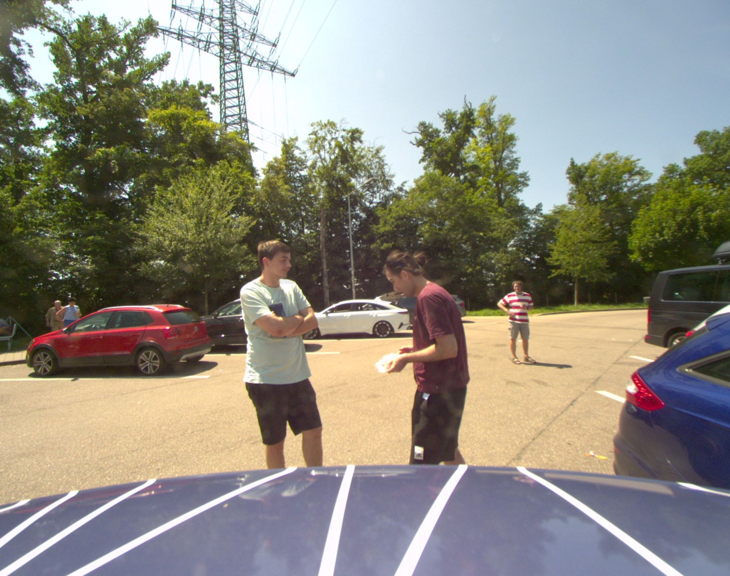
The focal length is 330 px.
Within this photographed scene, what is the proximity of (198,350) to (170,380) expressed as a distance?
32.4 inches

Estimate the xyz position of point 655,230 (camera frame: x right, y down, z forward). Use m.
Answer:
(21.90, -4.30, 26.29)

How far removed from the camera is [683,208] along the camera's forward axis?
25.5m

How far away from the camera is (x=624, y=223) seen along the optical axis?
41834 mm

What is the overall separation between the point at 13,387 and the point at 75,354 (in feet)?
4.57

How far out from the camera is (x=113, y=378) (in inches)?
281

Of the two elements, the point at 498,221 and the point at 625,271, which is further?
the point at 625,271

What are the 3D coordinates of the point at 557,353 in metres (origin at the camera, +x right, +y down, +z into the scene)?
(5.05, 1.74, 8.90)

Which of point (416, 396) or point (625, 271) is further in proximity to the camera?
point (625, 271)

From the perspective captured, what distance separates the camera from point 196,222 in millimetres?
16291

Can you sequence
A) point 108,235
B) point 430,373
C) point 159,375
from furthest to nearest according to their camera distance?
point 108,235, point 159,375, point 430,373

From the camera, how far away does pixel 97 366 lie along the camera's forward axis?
21.7 feet

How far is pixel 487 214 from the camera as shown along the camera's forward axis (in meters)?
30.7

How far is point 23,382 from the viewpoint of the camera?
269 inches

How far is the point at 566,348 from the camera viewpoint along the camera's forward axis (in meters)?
9.73

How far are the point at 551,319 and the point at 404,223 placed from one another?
1255 cm

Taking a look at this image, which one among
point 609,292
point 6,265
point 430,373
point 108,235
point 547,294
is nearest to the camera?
point 430,373

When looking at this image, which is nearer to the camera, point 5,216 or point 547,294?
point 5,216

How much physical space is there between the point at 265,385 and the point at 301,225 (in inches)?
1079

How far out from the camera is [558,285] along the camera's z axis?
1460 inches

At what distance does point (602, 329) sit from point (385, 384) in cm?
1536

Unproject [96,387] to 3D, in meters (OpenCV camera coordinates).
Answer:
(-5.42, 2.01, 6.40)

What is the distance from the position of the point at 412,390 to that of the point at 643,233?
3382 cm
